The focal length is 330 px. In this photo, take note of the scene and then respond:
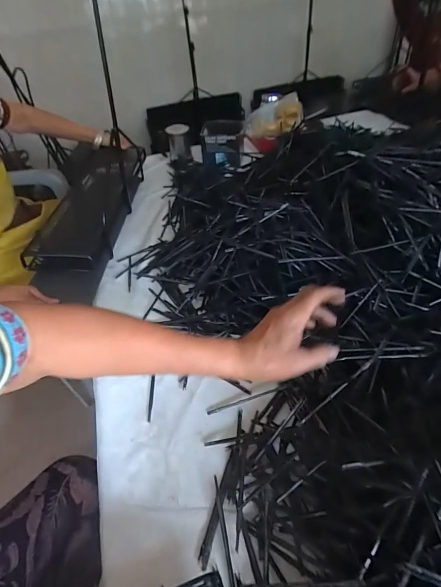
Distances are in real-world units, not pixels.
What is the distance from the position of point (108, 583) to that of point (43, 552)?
0.092 m

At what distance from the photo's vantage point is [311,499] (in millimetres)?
411

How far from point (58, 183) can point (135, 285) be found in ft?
1.980

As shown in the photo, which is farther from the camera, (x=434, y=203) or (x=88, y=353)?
(x=434, y=203)

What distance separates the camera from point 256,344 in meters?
0.365

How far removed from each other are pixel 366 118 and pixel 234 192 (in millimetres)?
892

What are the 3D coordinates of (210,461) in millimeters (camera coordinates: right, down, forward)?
(-14, 231, 459)

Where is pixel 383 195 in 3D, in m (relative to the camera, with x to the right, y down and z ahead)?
(0.287, -0.172, 0.588)

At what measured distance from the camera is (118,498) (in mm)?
431

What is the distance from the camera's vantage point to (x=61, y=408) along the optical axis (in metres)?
1.128

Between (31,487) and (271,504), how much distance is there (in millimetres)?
316

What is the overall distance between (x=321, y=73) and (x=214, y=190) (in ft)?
5.975

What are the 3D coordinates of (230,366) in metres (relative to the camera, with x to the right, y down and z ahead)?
(0.011, 0.079, 0.362)

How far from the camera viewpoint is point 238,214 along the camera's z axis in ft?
2.426

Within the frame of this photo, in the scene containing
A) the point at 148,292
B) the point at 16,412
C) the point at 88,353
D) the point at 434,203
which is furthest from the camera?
the point at 16,412

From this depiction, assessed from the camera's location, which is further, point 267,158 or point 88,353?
point 267,158

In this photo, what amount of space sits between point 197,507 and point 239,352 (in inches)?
8.71

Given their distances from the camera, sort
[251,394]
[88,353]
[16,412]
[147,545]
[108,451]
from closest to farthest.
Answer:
[88,353]
[147,545]
[108,451]
[251,394]
[16,412]

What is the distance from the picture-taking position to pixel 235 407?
517mm

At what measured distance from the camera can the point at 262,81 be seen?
223.9cm

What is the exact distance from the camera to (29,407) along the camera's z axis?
3.652ft

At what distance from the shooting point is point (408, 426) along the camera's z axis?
38.1cm

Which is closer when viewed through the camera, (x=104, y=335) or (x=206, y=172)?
(x=104, y=335)
